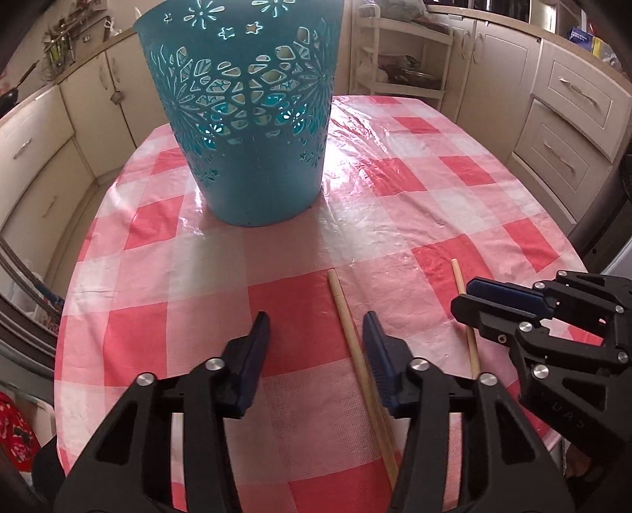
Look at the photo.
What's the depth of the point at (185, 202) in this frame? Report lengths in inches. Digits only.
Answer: 7.6
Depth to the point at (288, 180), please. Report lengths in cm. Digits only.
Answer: 14.9
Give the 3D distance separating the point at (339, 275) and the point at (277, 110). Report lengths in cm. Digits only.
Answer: 10.0
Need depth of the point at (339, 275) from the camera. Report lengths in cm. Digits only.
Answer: 14.8
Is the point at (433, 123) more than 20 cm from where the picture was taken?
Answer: yes
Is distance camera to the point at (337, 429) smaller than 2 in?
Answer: no
